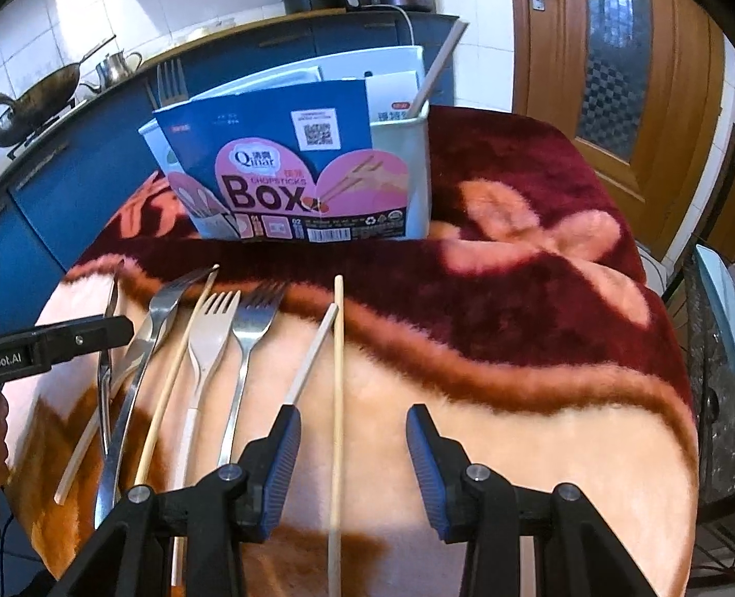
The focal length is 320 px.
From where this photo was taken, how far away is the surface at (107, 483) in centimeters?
9.4
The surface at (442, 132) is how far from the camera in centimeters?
31.2
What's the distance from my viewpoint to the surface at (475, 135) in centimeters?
30.5
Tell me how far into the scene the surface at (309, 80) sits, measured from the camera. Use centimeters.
12.4
